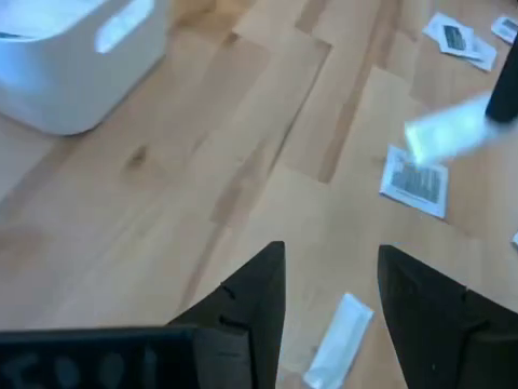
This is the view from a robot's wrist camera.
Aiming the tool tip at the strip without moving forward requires 1.1 cm to the right and 9.7 cm down.
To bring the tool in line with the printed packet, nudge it right.
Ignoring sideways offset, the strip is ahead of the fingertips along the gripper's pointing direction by 7.3 cm.
